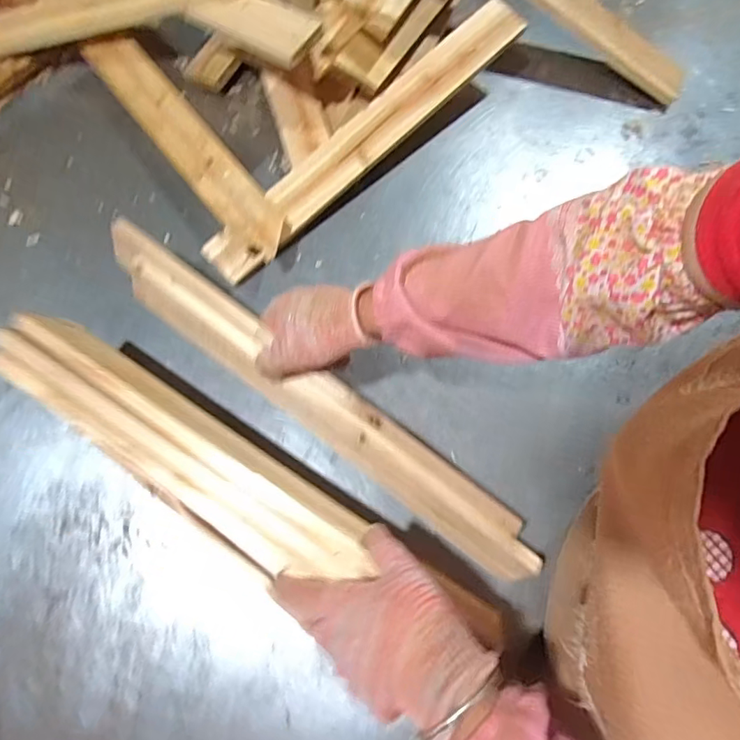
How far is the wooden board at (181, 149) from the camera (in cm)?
64.4
